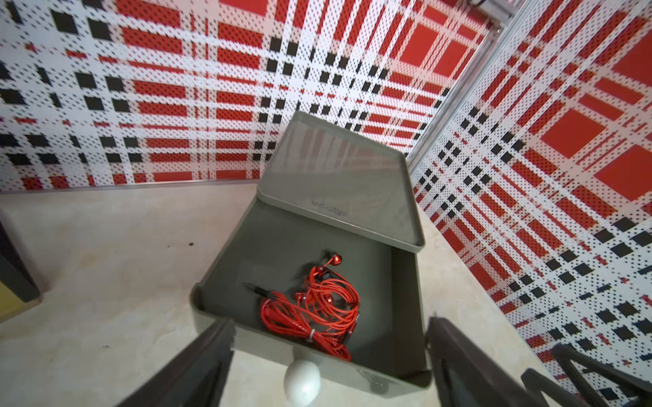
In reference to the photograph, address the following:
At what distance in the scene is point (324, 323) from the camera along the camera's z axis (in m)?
0.210

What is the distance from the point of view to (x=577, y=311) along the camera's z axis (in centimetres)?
47.6

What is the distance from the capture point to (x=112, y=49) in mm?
311

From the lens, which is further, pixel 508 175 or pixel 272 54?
pixel 508 175

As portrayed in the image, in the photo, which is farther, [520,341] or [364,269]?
[520,341]

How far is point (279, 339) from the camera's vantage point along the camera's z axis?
16.3 cm

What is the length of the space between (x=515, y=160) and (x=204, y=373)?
69.0 centimetres

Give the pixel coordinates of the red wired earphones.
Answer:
[318, 303]

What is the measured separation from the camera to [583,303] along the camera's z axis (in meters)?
0.468

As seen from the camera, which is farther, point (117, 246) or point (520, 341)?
point (520, 341)

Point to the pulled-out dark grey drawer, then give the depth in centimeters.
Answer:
(405, 299), 24.8 centimeters

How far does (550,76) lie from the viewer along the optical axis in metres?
0.481

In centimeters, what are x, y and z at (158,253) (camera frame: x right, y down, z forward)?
(-27.3, 7.8, 36.4)

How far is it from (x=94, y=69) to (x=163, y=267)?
10.99 inches

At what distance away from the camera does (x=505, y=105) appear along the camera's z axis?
0.553 meters

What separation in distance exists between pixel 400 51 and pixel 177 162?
1.698 ft

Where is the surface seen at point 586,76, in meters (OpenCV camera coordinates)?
(0.494, -0.225, 0.439)

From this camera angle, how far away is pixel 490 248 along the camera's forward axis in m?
0.607

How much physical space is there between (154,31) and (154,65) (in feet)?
0.145
